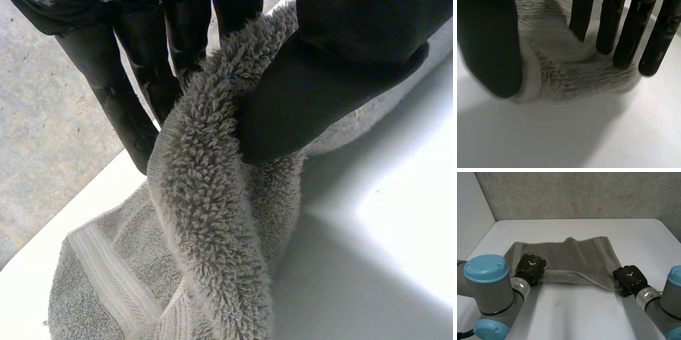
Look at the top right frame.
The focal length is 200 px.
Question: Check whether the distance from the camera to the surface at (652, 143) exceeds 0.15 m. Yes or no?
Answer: Yes.

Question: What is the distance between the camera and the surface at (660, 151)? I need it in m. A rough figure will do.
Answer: 0.30

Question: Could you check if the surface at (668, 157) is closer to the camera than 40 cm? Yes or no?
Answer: Yes.

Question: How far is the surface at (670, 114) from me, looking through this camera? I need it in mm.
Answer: 357

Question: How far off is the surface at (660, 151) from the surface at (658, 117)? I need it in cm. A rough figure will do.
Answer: 7

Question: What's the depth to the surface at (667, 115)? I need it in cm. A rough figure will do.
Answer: 35

